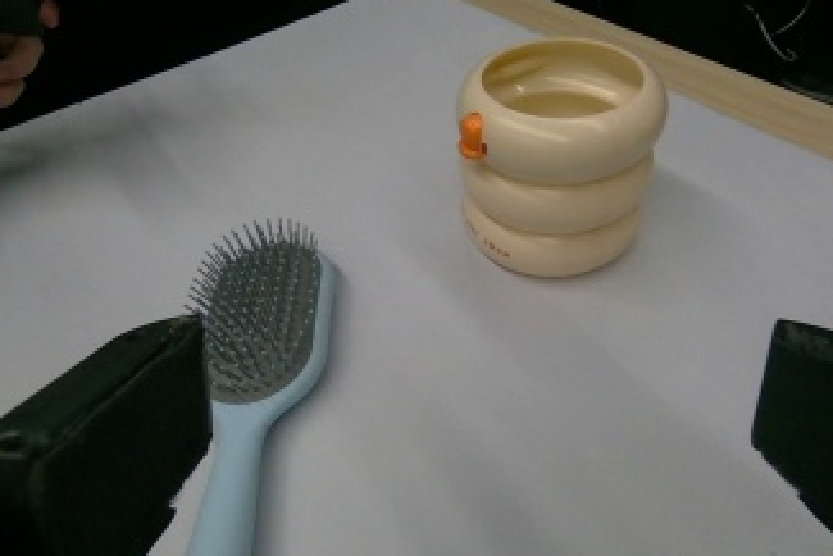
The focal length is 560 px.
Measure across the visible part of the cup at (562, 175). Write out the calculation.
True size ≈ 12.9 cm
Edges: (562, 39), (562, 278)
Apparent size = 278 - 39 = 239 px
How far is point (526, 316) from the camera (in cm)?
30.1
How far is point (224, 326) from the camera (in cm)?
28.1
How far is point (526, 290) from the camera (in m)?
0.312
